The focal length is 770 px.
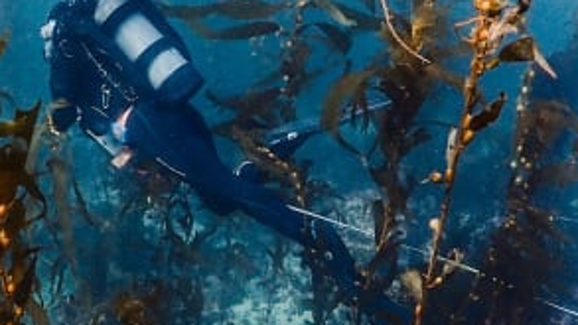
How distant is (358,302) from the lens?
5018 millimetres

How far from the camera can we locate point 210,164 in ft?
15.4

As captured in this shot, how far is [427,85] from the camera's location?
4093 mm

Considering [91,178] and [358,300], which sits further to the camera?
[91,178]

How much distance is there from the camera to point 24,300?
2.68m

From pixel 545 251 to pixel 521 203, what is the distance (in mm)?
558

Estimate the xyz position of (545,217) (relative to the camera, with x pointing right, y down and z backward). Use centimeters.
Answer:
(147, 32, -480)

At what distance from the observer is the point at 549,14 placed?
17352mm

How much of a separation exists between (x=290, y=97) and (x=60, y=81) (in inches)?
62.9

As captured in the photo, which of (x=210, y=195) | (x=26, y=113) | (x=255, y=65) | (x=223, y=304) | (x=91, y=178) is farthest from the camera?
(x=255, y=65)

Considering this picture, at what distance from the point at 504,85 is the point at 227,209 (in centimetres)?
903

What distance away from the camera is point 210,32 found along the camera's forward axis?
4937 millimetres

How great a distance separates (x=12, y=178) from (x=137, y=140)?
6.91ft

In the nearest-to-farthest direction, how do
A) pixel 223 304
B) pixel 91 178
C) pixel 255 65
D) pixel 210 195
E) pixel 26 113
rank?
1. pixel 26 113
2. pixel 210 195
3. pixel 223 304
4. pixel 91 178
5. pixel 255 65

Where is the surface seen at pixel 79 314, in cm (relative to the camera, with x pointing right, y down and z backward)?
(-189, 137, -678)

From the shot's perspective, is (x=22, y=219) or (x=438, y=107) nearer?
(x=22, y=219)

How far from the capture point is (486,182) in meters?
9.87

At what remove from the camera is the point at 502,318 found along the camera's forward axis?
545 cm

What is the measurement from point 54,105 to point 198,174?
42.2 inches

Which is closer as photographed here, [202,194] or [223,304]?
[202,194]

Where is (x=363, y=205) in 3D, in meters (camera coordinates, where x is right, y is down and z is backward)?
(0.84, 0.51, -9.35)

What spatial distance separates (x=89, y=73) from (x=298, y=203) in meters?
1.61

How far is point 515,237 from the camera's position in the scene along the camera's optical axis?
4984 mm
